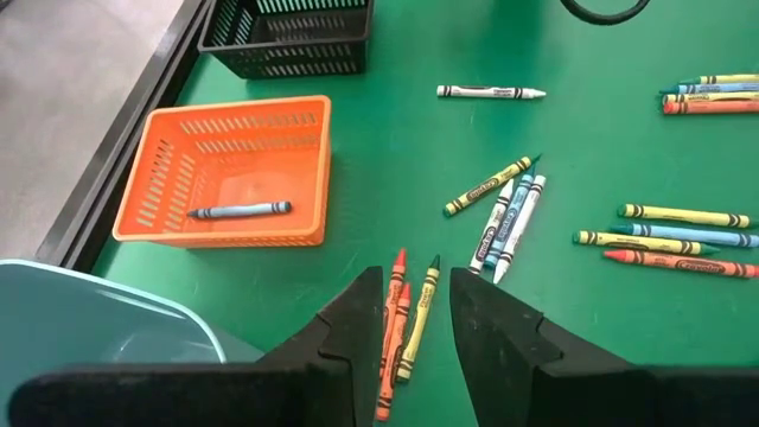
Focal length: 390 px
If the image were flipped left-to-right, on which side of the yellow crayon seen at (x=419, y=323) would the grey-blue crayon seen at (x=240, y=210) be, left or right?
right
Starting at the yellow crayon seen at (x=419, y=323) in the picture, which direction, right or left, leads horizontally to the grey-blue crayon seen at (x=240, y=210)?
left
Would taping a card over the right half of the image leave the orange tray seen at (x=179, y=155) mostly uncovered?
yes
